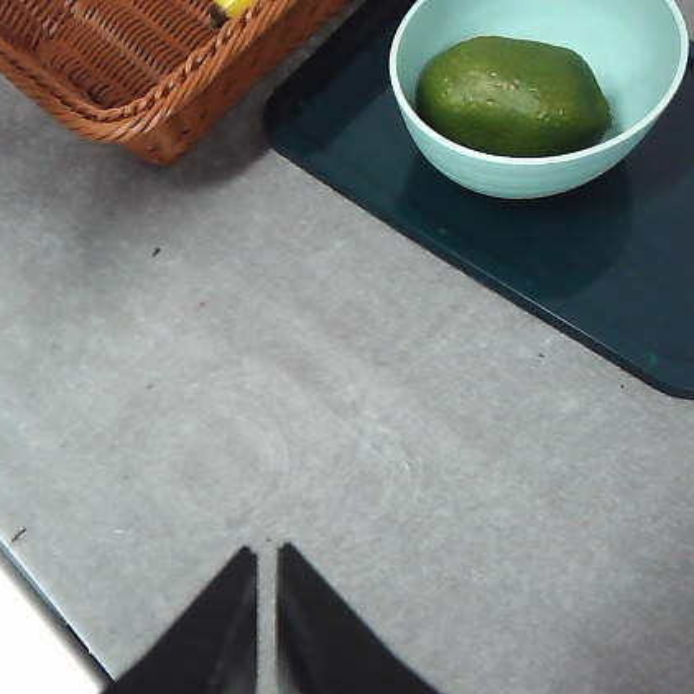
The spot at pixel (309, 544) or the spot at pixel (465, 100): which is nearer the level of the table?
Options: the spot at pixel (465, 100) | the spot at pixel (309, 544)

the spot at pixel (309, 544)

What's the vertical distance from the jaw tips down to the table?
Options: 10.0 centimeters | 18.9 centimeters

18.9 centimeters

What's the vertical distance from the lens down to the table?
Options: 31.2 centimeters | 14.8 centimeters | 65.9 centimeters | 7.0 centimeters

31.2 centimeters

